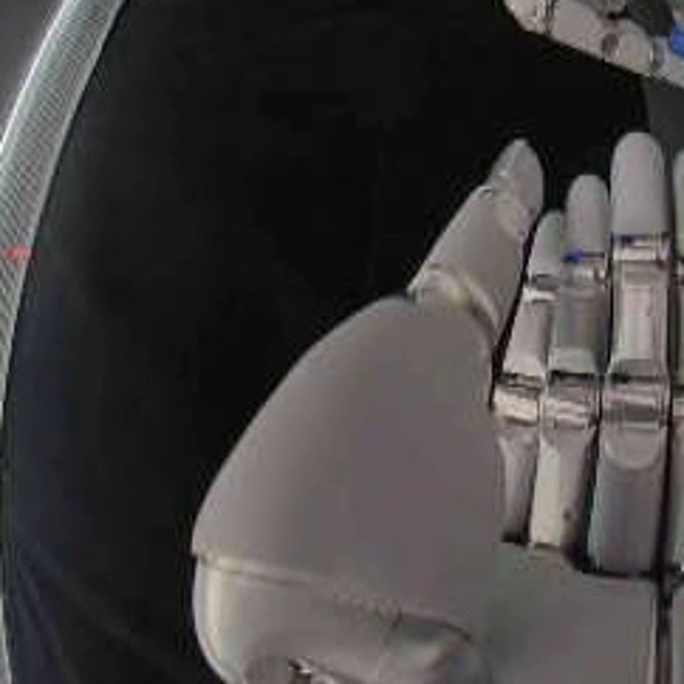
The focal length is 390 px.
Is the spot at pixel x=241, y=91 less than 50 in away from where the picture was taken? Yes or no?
Yes.

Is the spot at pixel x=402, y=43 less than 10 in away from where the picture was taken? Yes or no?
No.

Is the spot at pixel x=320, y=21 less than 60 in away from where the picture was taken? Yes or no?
Yes.

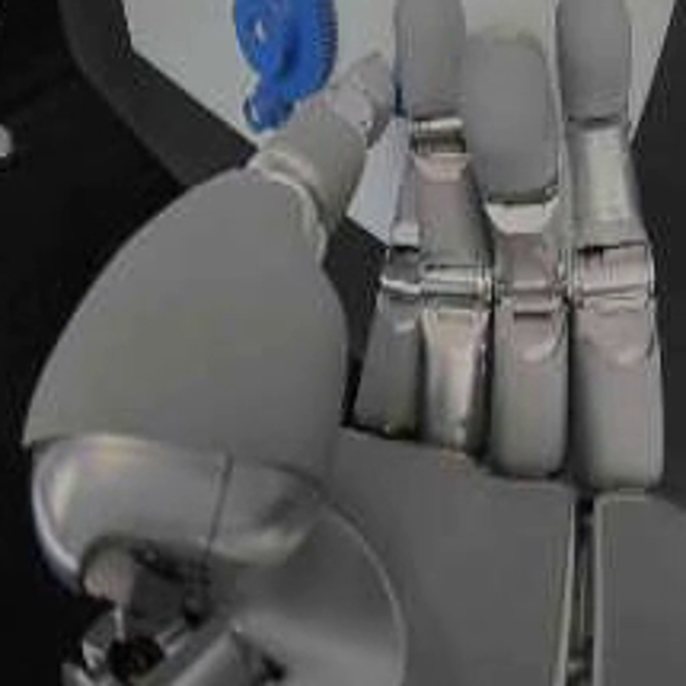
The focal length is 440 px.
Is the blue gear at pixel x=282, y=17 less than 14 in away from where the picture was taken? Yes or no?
Yes.

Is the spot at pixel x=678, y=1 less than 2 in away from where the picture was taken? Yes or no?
No.

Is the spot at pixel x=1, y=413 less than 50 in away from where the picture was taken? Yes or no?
Yes.

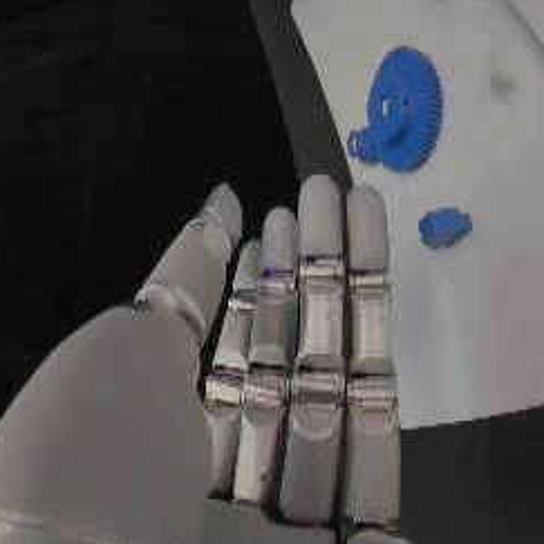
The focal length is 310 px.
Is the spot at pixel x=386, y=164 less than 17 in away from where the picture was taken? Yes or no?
Yes.

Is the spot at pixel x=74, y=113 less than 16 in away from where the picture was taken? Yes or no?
No.

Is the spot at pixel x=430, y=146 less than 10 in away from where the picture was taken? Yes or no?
Yes.

